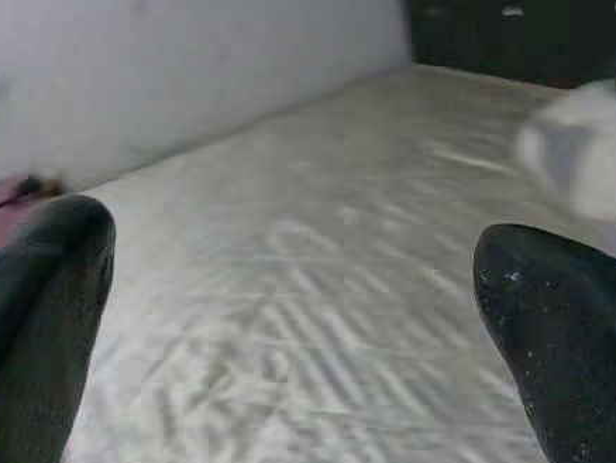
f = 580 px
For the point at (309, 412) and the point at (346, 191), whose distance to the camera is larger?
the point at (346, 191)
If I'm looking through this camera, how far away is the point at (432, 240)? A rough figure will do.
~85 cm
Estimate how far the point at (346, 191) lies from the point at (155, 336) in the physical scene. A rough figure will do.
~43 cm
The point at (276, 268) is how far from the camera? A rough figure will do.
~87 cm
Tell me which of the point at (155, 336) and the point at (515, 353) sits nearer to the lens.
the point at (515, 353)
